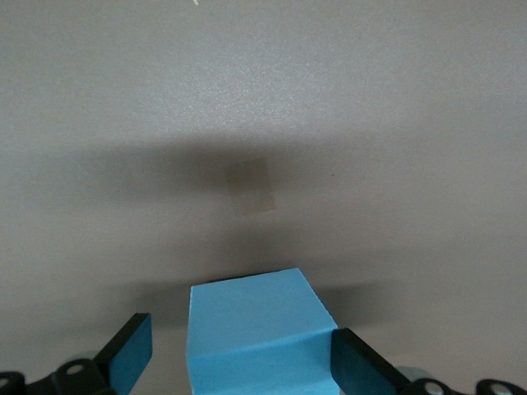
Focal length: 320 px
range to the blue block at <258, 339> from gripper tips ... 3.5cm
